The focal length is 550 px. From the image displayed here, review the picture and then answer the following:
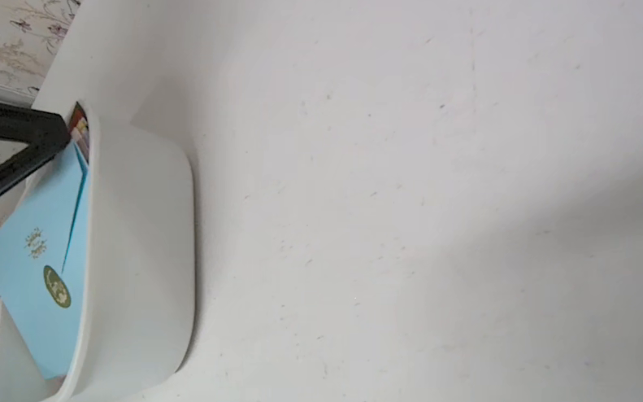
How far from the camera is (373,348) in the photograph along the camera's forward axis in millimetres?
196

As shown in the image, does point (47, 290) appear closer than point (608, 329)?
No

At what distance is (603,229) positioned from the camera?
14.0 cm

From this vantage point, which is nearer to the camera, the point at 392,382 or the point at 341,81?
the point at 392,382

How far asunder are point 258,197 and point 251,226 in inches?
0.56

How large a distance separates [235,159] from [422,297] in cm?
15.4

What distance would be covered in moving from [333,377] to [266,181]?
0.103 meters

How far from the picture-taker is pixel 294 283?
0.793 ft

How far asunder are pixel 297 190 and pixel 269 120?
0.155ft

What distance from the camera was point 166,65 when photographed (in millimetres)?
416

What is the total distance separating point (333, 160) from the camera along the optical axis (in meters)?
0.234

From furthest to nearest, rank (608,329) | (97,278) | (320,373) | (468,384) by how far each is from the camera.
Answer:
1. (97,278)
2. (320,373)
3. (468,384)
4. (608,329)

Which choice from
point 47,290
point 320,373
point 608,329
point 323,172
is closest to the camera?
point 608,329

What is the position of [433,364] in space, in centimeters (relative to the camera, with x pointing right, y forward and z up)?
(3.6, 17.4, -5.0)

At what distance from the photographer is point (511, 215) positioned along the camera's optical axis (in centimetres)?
16.1

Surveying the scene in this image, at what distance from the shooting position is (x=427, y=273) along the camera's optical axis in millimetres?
183

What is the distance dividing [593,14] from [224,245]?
204 mm

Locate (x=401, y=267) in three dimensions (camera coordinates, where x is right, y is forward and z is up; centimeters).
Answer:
(2.8, 19.2, -2.2)

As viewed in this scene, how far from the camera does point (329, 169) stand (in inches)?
9.28

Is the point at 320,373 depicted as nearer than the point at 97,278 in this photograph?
Yes

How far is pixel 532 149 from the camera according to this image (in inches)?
6.30

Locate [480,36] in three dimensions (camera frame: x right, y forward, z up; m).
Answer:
(0.052, 0.183, 0.050)

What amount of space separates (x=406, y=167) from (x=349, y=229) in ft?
0.115
